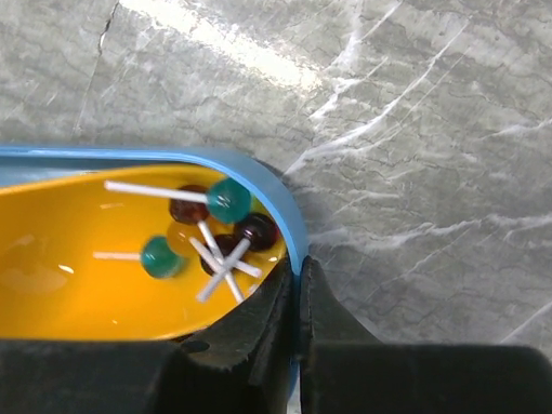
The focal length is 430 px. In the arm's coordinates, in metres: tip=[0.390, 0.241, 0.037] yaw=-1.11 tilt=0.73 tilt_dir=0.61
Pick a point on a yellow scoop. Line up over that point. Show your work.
Yellow scoop: at (35, 281)
Spot straight below the gripper: (307, 254)
Error right in the image ≈ -0.100 m
Error up in the image ≈ -0.008 m
Image right, in the arm's axes = (cos(yaw), sin(yaw)) = (cos(-1.11), sin(-1.11)) = (0.445, -0.896)
Image up, in the arm's axes = (-sin(yaw), cos(yaw)) = (0.896, 0.445)
Move = error right × image right + error up × image up = -0.100 × (0.445, -0.896) + (-0.008) × (0.896, 0.445) = (-0.052, 0.086) m
New position = tip + move = (0.390, 0.241) + (-0.052, 0.086) = (0.338, 0.327) m
Length of the move = √((-0.052)² + 0.086²) = 0.100 m
Lined up before moving (within 0.02 m)? 0.100 ≥ 0.02, so no
